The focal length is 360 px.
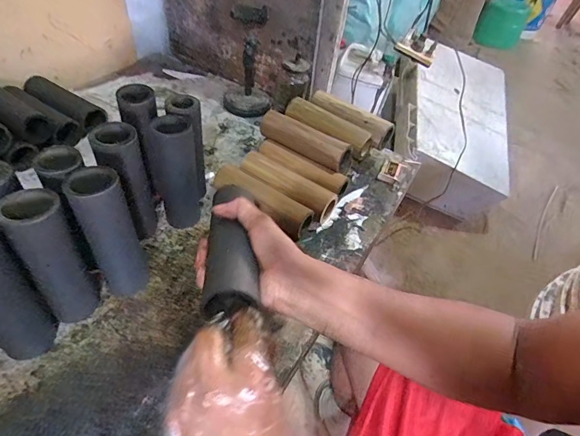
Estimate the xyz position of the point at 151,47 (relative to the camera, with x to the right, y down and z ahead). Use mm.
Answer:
(-353, -436, 932)

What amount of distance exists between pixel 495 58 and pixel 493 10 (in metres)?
0.259

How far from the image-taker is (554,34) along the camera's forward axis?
222.6 cm

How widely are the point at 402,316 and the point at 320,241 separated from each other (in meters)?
0.274

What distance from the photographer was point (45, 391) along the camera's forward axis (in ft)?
1.345

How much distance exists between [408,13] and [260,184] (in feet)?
3.774

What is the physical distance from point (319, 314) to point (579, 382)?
0.222m

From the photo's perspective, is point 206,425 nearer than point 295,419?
Yes

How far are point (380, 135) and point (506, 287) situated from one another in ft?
2.482

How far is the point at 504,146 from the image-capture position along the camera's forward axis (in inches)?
43.65

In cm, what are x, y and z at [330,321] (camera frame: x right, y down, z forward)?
(3.8, 9.7, 34.1)

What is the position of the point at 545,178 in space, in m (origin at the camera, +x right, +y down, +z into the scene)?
(0.897, -0.138, 1.281)

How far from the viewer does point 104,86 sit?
0.841 metres

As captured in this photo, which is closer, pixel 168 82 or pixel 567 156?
pixel 168 82

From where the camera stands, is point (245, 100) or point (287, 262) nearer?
point (287, 262)

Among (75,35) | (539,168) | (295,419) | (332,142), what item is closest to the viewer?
(332,142)

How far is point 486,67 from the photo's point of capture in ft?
4.183

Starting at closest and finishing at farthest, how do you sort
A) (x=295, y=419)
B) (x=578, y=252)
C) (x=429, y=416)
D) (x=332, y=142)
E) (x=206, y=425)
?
(x=206, y=425) → (x=429, y=416) → (x=332, y=142) → (x=295, y=419) → (x=578, y=252)

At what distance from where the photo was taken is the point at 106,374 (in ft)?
1.409

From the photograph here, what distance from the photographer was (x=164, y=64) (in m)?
0.960

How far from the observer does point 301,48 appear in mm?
789

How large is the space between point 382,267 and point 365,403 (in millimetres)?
623

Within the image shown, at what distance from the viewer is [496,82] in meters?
1.246
